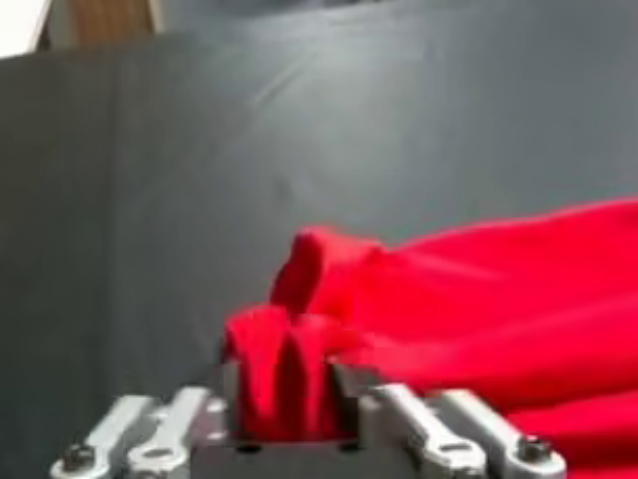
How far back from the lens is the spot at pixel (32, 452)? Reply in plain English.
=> The spot at pixel (32, 452) is at a depth of 26.4cm.
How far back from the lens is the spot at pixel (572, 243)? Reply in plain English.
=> The spot at pixel (572, 243) is at a depth of 31.6cm.
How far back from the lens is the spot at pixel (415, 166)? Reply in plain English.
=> The spot at pixel (415, 166) is at a depth of 42.0cm.
